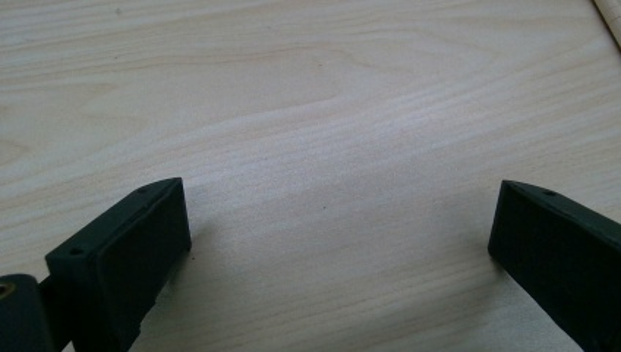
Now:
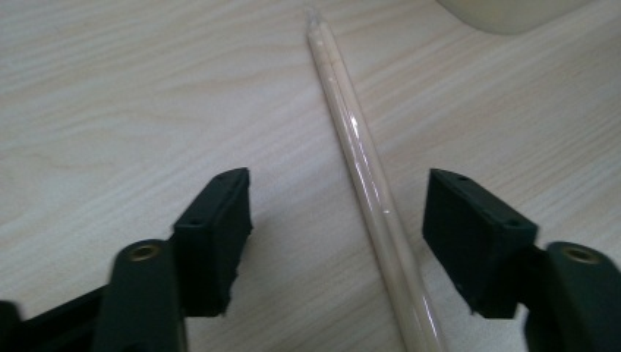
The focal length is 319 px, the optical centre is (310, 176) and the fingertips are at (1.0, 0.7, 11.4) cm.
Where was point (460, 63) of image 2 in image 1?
out of view
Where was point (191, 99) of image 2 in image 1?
[475, 30]
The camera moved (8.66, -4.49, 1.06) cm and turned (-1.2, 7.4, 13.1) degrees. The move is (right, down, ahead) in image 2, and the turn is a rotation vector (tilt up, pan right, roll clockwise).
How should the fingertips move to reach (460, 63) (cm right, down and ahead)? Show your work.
Same point in image 1: out of view, so can't triangulate
Depth by eye ≈ 14.6 cm
Right of the camera = (x - centre x) * depth / focal length = (460 - 310) * 14.6 / 319 = 6.9 cm
Down from the camera = (y - centre y) * depth / focal length = (63 - 176) * 14.6 / 319 = -5.2 cm
From the fingertips = (right, down, depth) - fingertips = (6.9, -5.2, 14.6) - (1.0, 0.7, 11.4) = (5.9, -5.9, 3.2) cm
Between the fingers? no
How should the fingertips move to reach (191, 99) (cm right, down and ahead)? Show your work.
Same point in image 1: (475, 30)
Lens distortion: small
Corrected for the turn = (475, 30) rotated by (1.2, -7.4, -13.1) degrees = (392, 1)
Parallax in x = 392 - 191 = 201 px
Pixels from centre = 392 - 310 = 82 px
Depth = (focal length * move right - pixels from centre * move ahead) / parallax = (319 * 8.66 - 82 * 1.06) / 201 = (2762.54 - 86.92) / 201 = 2675.62 / 201 = 13.3 cm
Right of the camera = (x - centre x) * depth / focal length = (191 - 310) * 13.3 / 319 = -5.0 cm
Down from the camera = (y - centre y) * depth / focal length = (99 - 176) * 13.3 / 319 = -3.2 cm
From the fingertips = (right, down, depth) - fingertips = (-5.0, -3.2, 13.3) - (1.0, 0.7, 11.4) = (-6.0, -3.9, 1.9) cm
Between the fingers? no
